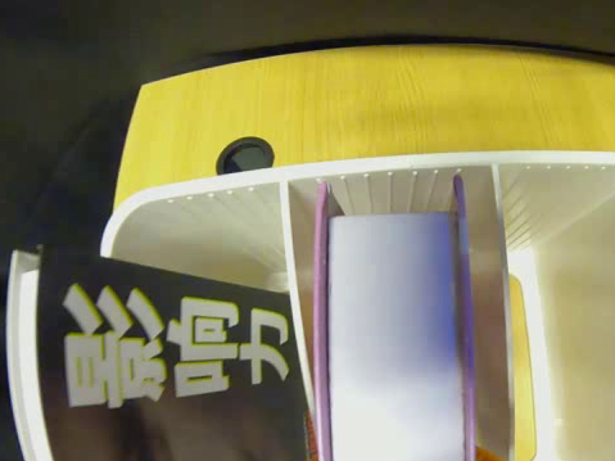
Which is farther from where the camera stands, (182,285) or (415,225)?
(182,285)

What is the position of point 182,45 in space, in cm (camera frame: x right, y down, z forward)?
(-12.7, -19.6, 34.1)

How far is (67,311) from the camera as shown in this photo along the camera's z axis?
0.112m

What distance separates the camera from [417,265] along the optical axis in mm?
103

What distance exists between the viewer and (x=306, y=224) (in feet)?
0.579

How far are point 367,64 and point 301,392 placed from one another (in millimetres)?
346

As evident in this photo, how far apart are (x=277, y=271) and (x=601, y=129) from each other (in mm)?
354

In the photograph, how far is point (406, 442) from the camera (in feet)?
0.283

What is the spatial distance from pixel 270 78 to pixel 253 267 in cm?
23.0

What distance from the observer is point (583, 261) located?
235 millimetres

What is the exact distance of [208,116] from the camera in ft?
1.314

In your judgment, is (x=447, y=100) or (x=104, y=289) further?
(x=447, y=100)

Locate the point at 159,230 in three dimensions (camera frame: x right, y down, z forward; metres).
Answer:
(-0.074, -0.002, 0.196)

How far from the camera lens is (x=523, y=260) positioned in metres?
0.324

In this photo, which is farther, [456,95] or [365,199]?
[456,95]

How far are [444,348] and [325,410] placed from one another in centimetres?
3.5

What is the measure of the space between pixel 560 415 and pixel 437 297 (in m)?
0.291

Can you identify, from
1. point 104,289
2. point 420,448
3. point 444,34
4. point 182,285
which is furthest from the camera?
point 444,34

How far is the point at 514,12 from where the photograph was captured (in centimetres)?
27.2

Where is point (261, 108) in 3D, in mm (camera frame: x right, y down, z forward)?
(-51, -136, 393)

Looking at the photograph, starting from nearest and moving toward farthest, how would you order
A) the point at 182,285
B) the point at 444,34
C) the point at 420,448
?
1. the point at 420,448
2. the point at 182,285
3. the point at 444,34

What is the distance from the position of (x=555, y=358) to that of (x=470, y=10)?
352 millimetres

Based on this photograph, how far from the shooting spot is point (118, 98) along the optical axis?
0.412 meters
